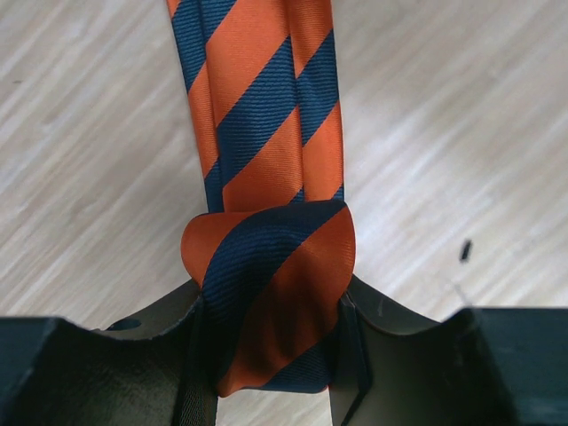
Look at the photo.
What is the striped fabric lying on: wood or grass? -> wood
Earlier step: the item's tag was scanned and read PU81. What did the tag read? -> PU81
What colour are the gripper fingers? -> black
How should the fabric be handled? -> grip gently, avoid snagging it
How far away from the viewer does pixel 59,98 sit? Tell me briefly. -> Pixel 59,98 sits 5.7 inches from the camera.
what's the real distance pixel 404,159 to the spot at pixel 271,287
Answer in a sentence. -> From pixel 404,159 to the spot at pixel 271,287 it is 3.5 inches.
